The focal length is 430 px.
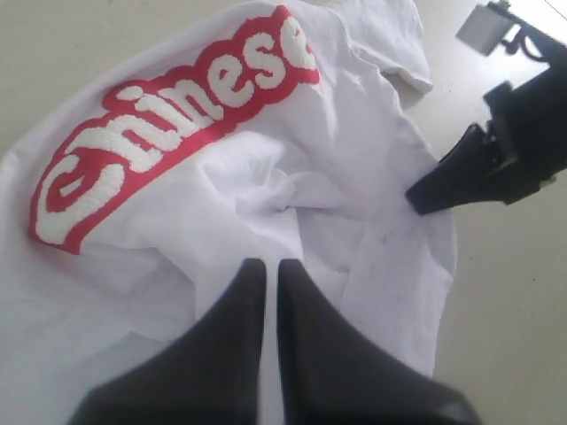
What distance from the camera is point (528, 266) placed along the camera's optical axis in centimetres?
41.1

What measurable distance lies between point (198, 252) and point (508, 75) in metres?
0.48

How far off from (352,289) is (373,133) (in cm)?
14.0

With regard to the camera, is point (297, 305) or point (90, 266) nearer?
point (297, 305)

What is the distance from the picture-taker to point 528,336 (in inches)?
14.83

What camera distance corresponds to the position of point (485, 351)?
0.36m

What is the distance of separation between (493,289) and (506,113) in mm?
171

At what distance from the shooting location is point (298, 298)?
0.09 m

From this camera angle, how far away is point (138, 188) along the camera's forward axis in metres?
0.26

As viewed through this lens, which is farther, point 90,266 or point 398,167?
point 398,167

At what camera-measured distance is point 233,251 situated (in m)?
0.24

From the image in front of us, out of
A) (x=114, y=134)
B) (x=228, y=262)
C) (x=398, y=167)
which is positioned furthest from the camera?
(x=398, y=167)

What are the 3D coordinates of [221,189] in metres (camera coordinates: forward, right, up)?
(0.279, -0.039, 0.002)

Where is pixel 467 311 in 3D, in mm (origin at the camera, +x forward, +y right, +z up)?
(369, 156, -99)

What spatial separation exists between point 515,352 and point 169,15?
429mm

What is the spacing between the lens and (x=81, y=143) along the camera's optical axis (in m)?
0.29

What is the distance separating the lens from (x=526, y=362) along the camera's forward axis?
364 mm

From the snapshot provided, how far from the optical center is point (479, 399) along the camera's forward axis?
337 mm

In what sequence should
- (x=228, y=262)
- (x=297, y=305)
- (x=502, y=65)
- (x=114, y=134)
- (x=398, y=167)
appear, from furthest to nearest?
1. (x=502, y=65)
2. (x=398, y=167)
3. (x=114, y=134)
4. (x=228, y=262)
5. (x=297, y=305)

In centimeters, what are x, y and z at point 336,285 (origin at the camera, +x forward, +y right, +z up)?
(34.2, 4.3, -7.3)

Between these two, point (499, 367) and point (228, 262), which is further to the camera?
point (499, 367)

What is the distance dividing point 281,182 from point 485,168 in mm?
151

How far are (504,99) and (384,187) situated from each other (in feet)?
0.39
